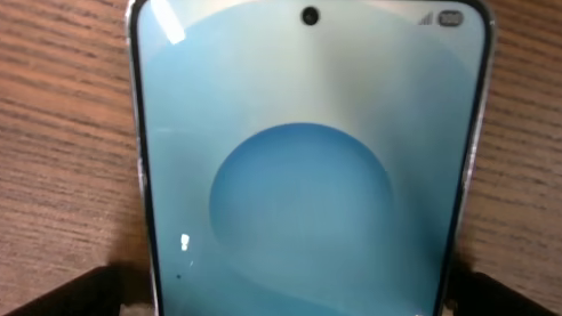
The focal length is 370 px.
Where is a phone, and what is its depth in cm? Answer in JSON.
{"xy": [310, 84], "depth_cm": 7.6}
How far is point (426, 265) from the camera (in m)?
0.09
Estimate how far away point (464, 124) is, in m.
0.08
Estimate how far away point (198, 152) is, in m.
0.08
